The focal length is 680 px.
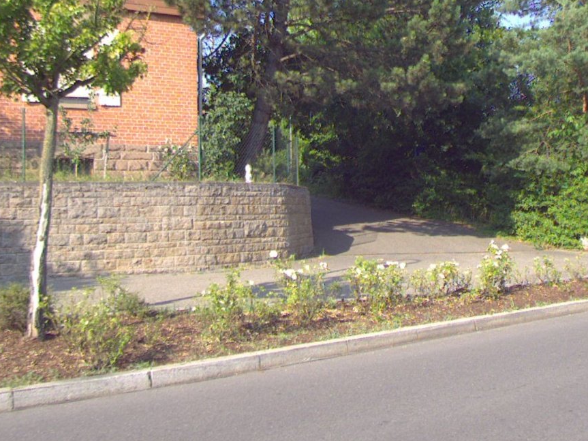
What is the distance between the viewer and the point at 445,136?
83.7 ft

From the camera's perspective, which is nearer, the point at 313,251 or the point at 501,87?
the point at 313,251

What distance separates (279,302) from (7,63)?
3.66 metres

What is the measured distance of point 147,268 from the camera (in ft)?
41.5

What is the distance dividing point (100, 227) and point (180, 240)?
150 centimetres

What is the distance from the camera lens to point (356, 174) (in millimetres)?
29570

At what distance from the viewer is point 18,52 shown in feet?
19.5

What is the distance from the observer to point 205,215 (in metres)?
13.2

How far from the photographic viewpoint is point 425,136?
25.0m

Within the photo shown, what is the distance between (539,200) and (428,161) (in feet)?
21.4

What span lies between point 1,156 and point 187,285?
632 cm

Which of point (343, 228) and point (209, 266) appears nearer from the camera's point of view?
point (209, 266)

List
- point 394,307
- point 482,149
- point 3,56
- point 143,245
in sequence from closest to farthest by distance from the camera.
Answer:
point 3,56 → point 394,307 → point 143,245 → point 482,149

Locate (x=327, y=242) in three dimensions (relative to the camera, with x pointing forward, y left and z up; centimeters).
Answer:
(1769, -88, -57)

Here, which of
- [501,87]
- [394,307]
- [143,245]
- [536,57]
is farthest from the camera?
[501,87]

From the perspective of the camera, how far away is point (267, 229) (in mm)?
14290

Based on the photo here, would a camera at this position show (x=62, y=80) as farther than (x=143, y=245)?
No

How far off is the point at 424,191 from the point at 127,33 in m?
20.8

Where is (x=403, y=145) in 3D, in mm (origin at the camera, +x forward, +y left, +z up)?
(27658, -4490, 2968)

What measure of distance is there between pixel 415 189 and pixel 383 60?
1034 cm

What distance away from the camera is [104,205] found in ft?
40.7

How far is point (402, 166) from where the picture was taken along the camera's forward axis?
2734 cm

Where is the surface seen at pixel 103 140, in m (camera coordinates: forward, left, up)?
(15.21, 4.25, 1.74)
